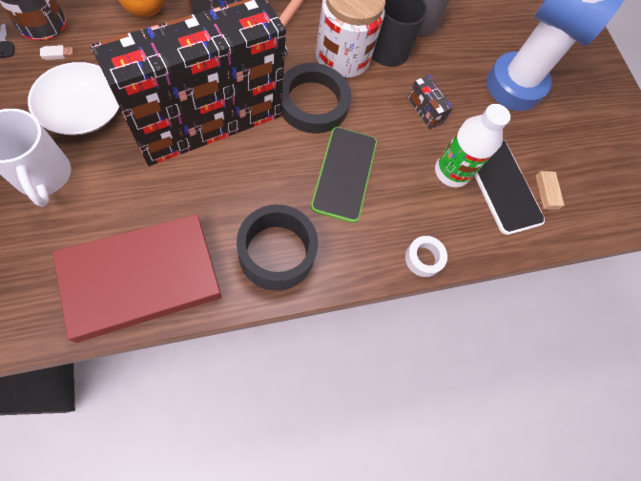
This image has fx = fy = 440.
Along the camera's viewing axis, the box located at x=429, y=102 is 64 cm out.
Seen from the camera, point x=559, y=275 lies at a depth of 135 cm.
Of point x=289, y=47 and point x=196, y=220, the one farther from the camera is point x=289, y=47.
A straight line from the box located at x=429, y=102 to the bowl located at x=72, y=99 would be 50 cm long.
The bowl located at x=72, y=99 appears at a camera distance of 61 cm.
Seen from the camera, point x=71, y=440 lies at a depth of 104 cm.
